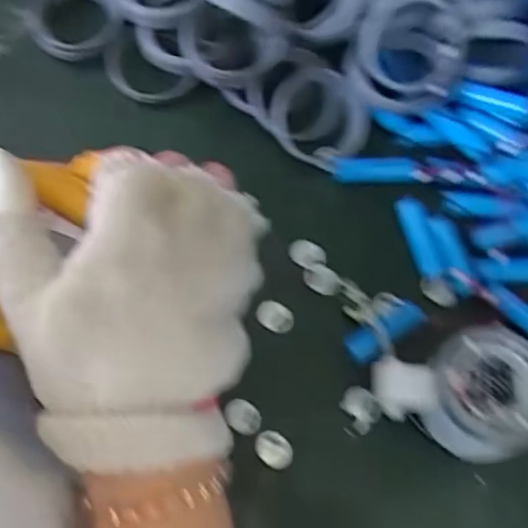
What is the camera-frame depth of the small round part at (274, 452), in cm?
35.5
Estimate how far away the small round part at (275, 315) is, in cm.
37.9
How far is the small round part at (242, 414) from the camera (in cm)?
35.9
